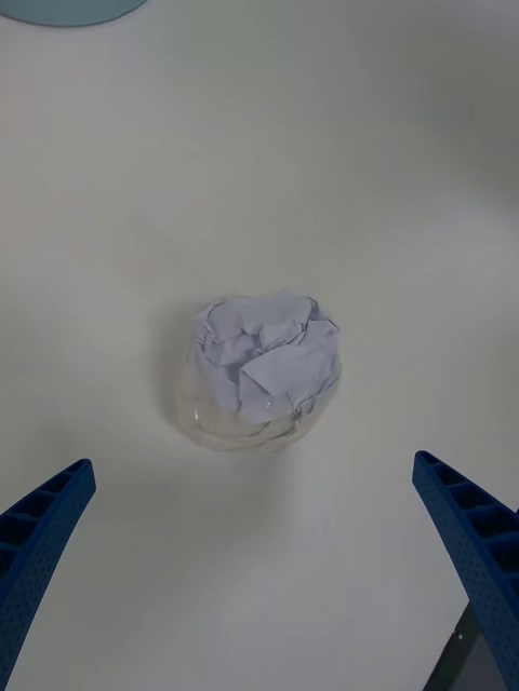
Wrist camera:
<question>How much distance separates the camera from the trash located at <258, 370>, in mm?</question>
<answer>154 mm.</answer>
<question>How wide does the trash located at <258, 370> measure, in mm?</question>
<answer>66 mm.</answer>
